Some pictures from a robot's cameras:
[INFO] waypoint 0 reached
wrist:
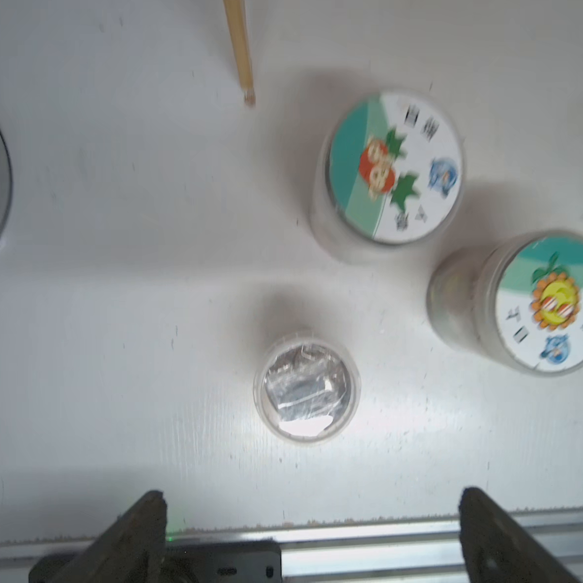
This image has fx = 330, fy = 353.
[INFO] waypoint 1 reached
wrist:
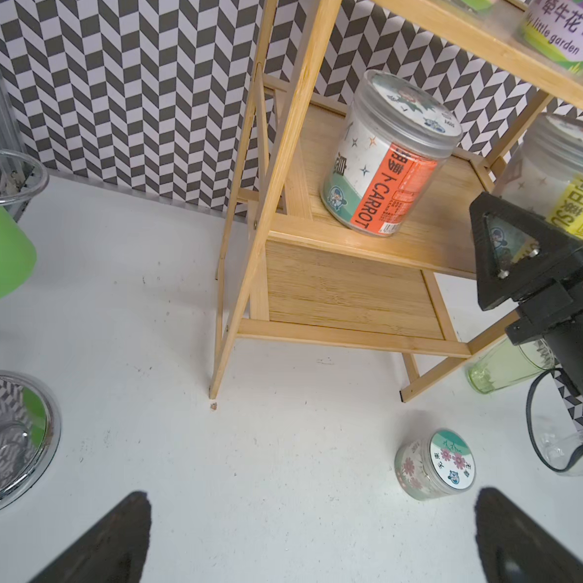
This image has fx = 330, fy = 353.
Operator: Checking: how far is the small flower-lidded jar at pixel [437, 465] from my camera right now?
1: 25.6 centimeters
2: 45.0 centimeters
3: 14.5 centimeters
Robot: 2
